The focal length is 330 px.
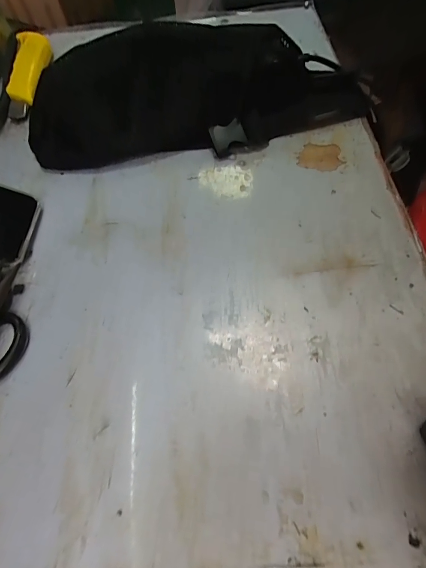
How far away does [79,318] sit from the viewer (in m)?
0.248

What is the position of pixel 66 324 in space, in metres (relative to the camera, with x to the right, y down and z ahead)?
(-0.110, 0.030, 0.247)

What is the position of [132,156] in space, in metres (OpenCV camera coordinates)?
(-0.080, -0.126, 0.327)

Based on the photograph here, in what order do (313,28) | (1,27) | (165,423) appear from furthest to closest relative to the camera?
(313,28)
(1,27)
(165,423)

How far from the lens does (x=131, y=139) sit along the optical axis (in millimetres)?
324

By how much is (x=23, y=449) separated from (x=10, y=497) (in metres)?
0.026

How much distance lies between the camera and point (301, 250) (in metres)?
0.265

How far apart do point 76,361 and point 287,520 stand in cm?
16.7

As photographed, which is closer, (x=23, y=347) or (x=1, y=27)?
(x=23, y=347)

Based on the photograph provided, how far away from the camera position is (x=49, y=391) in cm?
22.7

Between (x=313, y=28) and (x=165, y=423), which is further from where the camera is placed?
(x=313, y=28)

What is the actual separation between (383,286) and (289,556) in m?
0.182

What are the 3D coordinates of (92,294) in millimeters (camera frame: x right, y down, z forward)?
(-94, 8, 258)

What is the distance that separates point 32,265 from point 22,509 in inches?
6.86

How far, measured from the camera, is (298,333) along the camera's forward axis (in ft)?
0.768

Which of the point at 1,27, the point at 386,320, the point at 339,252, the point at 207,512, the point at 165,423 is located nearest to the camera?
the point at 207,512

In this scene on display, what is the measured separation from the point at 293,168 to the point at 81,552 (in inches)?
12.72

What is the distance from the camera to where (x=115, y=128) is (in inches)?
12.31

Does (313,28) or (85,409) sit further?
(313,28)

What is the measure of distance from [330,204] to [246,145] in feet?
0.333

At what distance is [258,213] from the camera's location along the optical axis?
0.932ft

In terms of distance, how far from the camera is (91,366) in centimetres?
23.2

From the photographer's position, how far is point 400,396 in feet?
0.691
